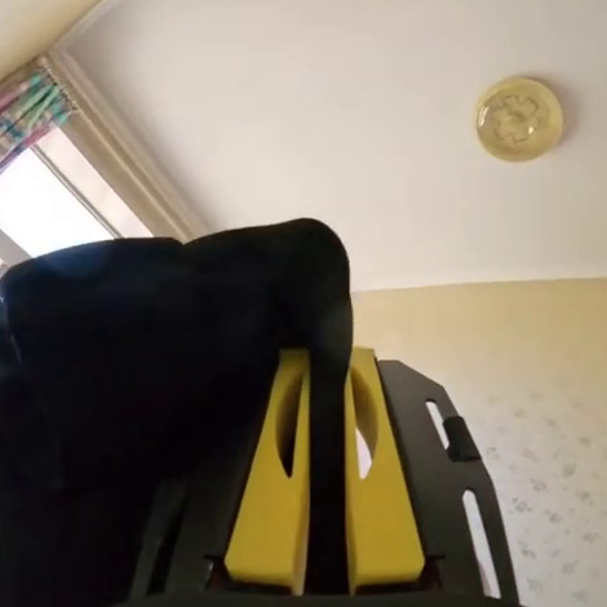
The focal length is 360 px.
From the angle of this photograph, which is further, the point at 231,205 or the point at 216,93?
the point at 231,205

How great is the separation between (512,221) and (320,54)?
3.953 ft

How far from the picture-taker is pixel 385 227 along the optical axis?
2009 millimetres

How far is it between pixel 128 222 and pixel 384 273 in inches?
61.70

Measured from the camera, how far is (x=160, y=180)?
6.530 ft

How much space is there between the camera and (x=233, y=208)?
217.9 cm

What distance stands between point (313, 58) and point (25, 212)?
4.913 ft

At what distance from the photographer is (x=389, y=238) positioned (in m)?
2.065

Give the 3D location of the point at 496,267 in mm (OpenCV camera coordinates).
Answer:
(1120, -234, 1956)

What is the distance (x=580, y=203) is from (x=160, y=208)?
2197 millimetres

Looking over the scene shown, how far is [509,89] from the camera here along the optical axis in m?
1.172

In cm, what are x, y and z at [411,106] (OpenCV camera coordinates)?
(44.3, -85.1, 141.3)

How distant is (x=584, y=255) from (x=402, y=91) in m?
1.275

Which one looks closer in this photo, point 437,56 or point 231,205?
point 437,56

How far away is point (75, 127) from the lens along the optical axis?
58.76 inches

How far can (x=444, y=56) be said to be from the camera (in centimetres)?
118.9

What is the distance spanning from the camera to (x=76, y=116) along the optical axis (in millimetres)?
1481

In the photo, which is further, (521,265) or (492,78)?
(521,265)

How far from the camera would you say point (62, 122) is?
4.579ft

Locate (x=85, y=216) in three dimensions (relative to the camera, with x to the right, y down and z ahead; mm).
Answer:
(-1216, -519, 1841)

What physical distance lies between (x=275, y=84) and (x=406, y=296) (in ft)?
4.684
